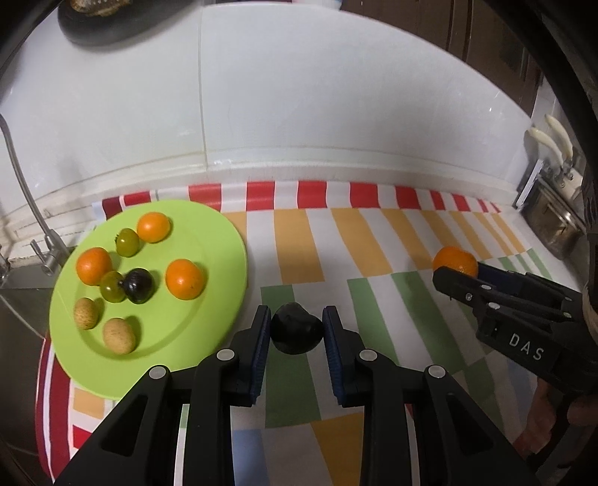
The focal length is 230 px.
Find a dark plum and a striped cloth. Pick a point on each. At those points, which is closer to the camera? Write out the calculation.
Dark plum: pixel (296, 334), depth ≈ 10.9 cm
Striped cloth: pixel (336, 247), depth ≈ 23.7 cm
Depths: 10.9 < 23.7
Closer to the camera: dark plum
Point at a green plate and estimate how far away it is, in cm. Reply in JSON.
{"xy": [221, 239], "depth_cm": 20.7}
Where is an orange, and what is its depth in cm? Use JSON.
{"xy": [454, 260], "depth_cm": 14.6}
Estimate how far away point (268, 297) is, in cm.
18.9
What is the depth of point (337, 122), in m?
0.25
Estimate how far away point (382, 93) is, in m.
0.22
